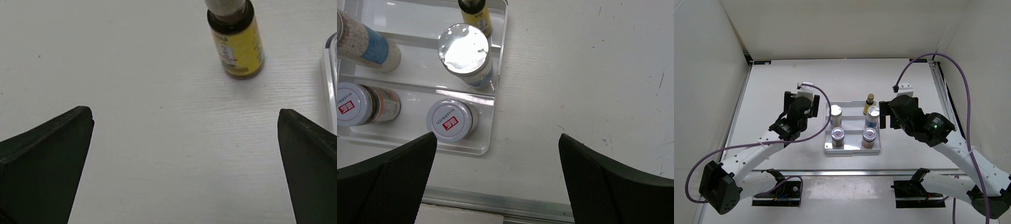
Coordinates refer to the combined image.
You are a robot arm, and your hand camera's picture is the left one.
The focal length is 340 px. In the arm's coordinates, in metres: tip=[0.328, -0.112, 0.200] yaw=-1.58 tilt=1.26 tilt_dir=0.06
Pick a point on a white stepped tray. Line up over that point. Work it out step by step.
White stepped tray: pixel (336, 54)
Spot straight below the gripper: (228, 165)
Gap right in the image ~ 0.108 m
Gap up in the image ~ 0.098 m
Image right, in the arm's axes = (cos(yaw), sin(yaw)) = (cos(-1.58), sin(-1.58)) = (-0.009, -1.000)
Image up, in the arm's axes = (-sin(yaw), cos(yaw)) = (1.000, -0.009)
Move = gap right * image right + gap up * image up = 0.108 * (-0.009, -1.000) + 0.098 * (1.000, -0.009) = (0.097, -0.109) m
Goal = tip + move = (0.328, -0.112) + (0.097, -0.109) = (0.425, -0.221) m
Length of the move = sqrt(0.097**2 + (-0.109)**2) = 0.146 m
Lined up before moving (within 0.02 m)? 0.146 >= 0.02, so no
